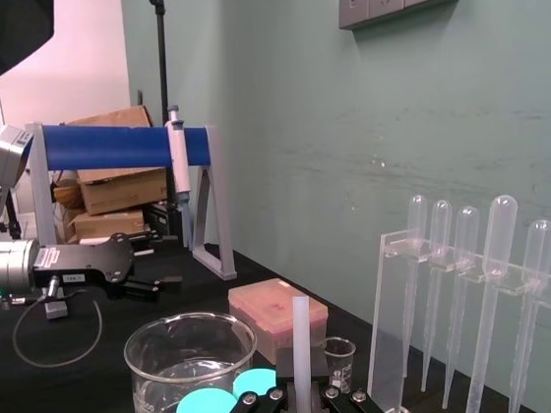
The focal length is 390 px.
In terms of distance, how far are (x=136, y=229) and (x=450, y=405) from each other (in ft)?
5.441

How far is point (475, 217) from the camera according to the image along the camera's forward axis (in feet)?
0.841

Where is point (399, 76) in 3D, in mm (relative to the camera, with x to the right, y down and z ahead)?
(251, -263, 788)

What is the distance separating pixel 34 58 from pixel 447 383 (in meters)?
2.733

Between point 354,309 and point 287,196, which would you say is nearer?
point 354,309

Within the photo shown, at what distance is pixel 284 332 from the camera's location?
17.66 inches

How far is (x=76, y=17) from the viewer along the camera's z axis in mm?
2374

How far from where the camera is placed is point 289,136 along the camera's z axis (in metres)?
1.128

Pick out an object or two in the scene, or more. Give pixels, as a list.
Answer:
- stirring rod [301, 357]

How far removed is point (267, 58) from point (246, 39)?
14.7 cm

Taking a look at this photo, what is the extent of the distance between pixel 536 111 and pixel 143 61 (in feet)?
7.115

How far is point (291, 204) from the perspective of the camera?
1.151 metres

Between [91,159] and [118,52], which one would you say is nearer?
[91,159]

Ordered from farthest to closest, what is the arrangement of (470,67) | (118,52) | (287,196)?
(118,52) > (287,196) > (470,67)

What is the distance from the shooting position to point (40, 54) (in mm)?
2313

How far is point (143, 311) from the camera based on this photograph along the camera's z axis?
583 millimetres

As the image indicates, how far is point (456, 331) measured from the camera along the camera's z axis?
0.278 meters

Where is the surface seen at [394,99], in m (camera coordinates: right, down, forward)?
(0.245, -0.220, 0.807)
